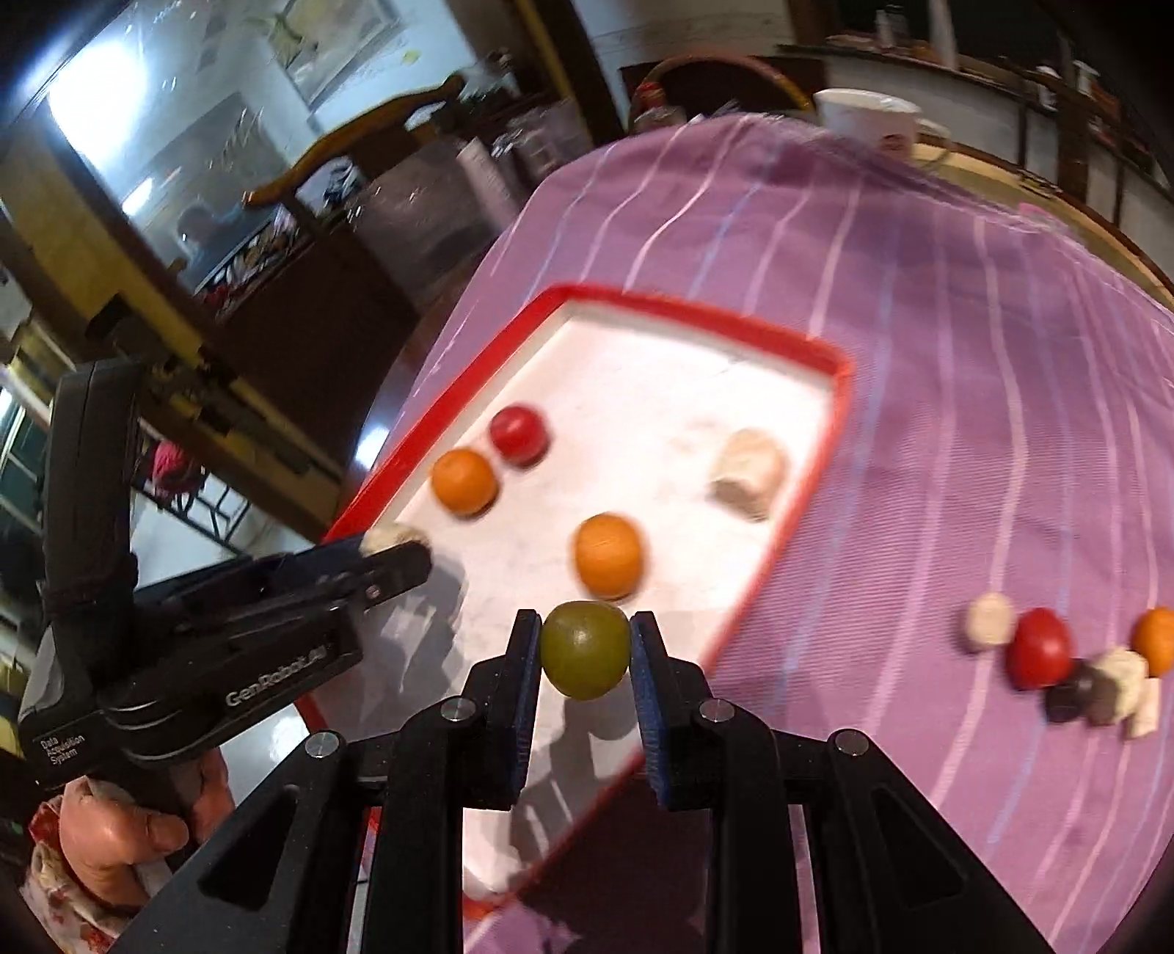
### Applying a synthetic depth-of-field filter focused right near the lens, which would lose more detail, the red fruit seen at (x=519, y=435) or the green fruit seen at (x=585, y=637)?
1: the red fruit
2: the green fruit
1

### In a depth image where larger numbers mean farther from the camera, which would have the larger value, the red fruit seen at (x=519, y=435) or the green fruit seen at (x=585, y=637)?
1: the red fruit
2: the green fruit
1

